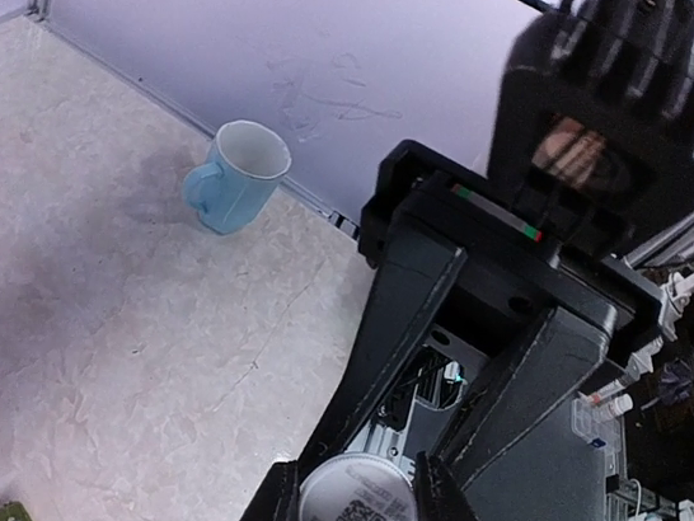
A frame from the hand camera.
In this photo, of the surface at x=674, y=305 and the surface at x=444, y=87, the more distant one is the surface at x=674, y=305.
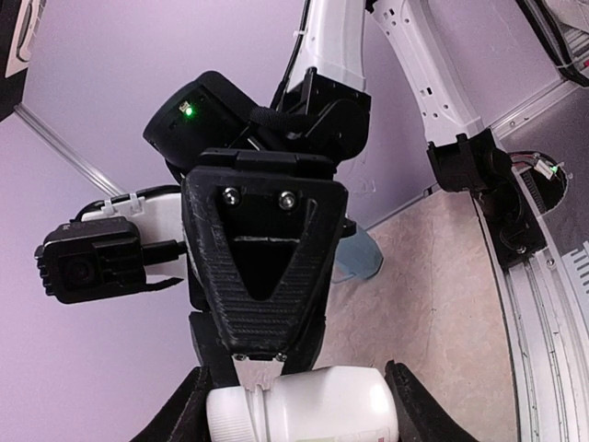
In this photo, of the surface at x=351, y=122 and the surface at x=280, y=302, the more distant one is the surface at x=351, y=122.
